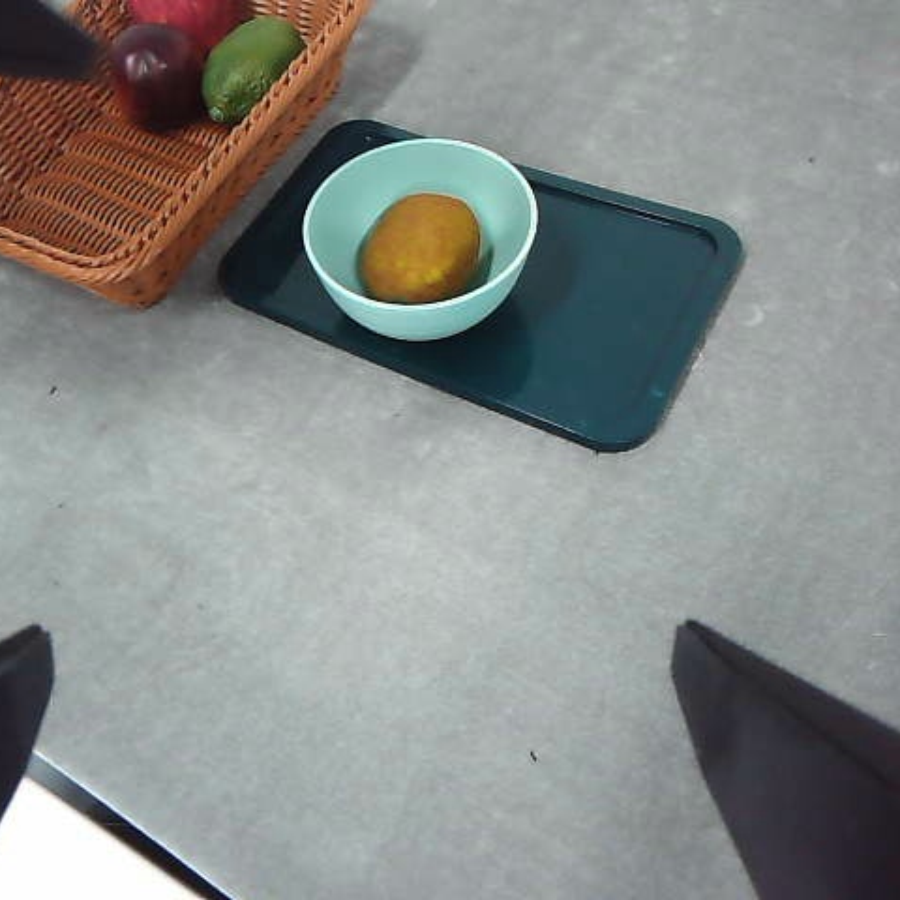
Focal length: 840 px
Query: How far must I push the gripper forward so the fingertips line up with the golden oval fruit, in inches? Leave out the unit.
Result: 13.6
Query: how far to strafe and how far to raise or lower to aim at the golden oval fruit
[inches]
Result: right 1.2 and up 0.5
